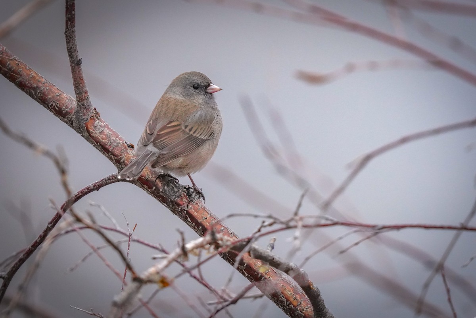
The real width of the junco is roughly 7 cm.
